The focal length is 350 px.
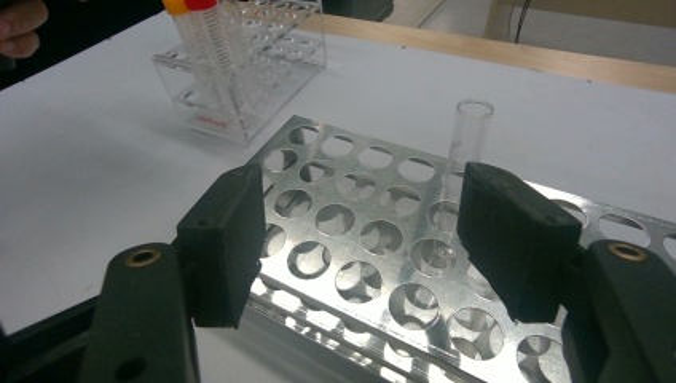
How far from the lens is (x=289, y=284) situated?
143 millimetres

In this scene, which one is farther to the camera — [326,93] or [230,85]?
[326,93]

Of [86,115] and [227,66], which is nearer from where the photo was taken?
[227,66]

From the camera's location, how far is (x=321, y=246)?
0.15 meters

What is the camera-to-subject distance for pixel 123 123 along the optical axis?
35.0cm

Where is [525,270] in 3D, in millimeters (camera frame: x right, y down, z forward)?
(41, 17, 76)

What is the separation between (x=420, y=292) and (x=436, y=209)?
0.04 m

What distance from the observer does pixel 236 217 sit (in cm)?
7.8

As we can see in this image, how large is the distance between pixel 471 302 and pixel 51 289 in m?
0.26

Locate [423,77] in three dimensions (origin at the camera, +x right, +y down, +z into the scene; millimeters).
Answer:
(92, -123, 373)

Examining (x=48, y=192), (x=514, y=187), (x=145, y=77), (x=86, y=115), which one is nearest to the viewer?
(x=514, y=187)

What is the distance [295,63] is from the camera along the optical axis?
359 mm

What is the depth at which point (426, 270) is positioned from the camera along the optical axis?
0.14 metres

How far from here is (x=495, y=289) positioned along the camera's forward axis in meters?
0.09

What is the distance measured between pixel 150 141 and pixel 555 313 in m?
0.35

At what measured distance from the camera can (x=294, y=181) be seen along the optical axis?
178mm

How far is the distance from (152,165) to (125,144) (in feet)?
0.16

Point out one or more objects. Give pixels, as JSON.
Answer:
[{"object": "single uncapped glass tube", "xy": [466, 160]}]
